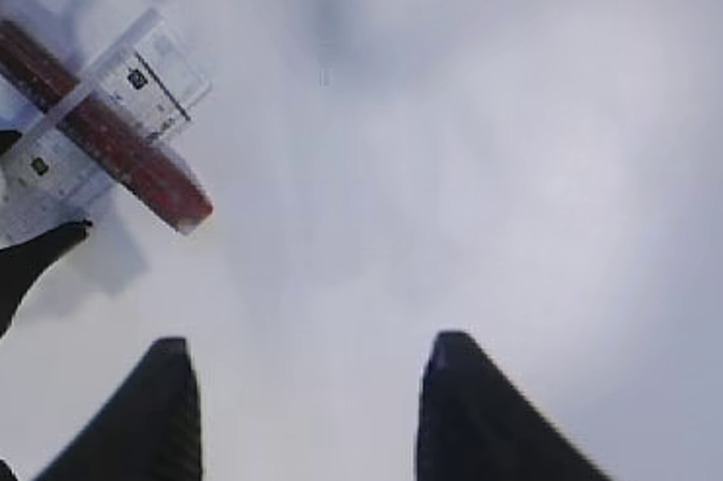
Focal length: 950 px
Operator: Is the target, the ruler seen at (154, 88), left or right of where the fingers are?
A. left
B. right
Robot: A
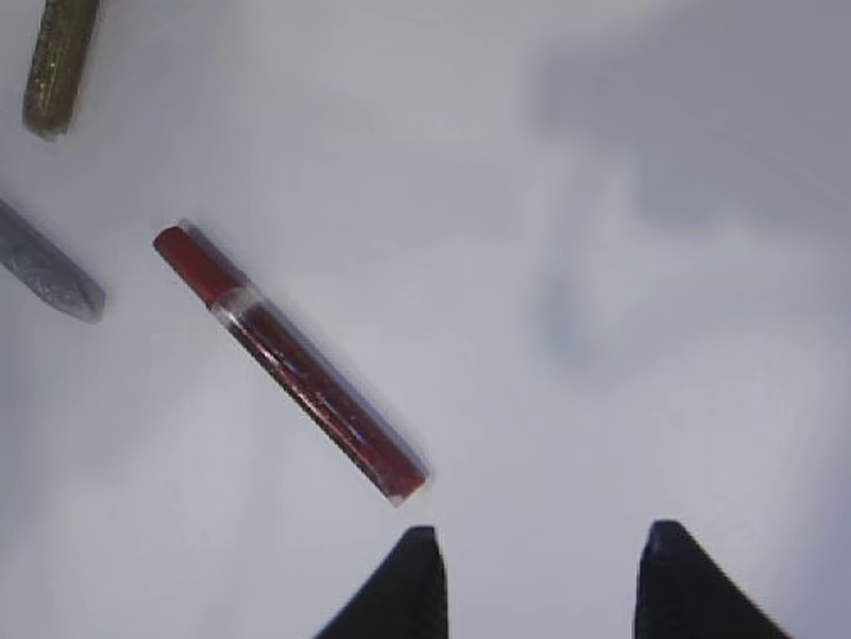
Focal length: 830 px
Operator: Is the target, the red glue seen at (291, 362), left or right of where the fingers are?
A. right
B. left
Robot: B
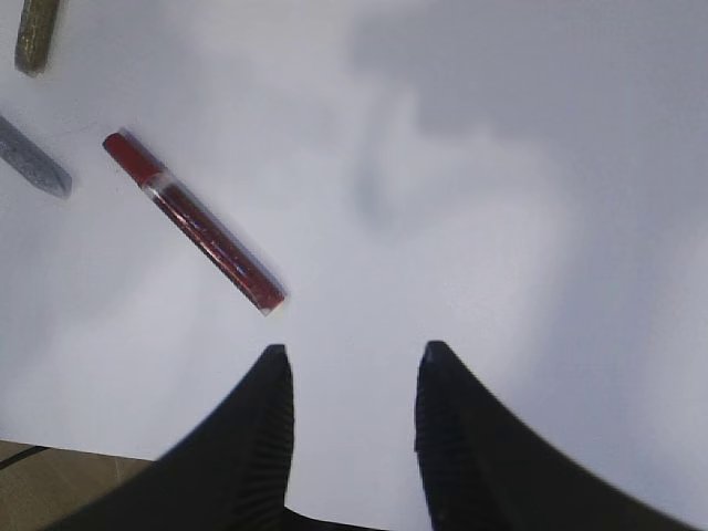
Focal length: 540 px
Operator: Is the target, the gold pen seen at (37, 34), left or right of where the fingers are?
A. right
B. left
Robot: B
